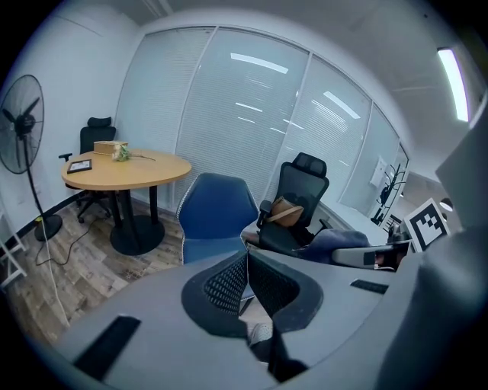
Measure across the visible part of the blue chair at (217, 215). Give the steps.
Actual span ≈ 42.6 cm
Edge pixels: (179, 220), (257, 210)
Span in the image = √((257 − 179)² + (220 − 210)²) = 79 px
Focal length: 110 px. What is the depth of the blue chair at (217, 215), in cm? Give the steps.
Depth = focal length × actual span ÷ span in the image = 110 × 42.6 ÷ 79 = 59.3 cm
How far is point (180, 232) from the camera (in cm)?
108.7
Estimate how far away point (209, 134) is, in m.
1.02
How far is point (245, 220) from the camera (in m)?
0.69
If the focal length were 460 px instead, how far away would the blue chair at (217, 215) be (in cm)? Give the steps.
Depth = focal length × actual span ÷ span in the image = 460 × 42.6 ÷ 79 = 248.1 cm
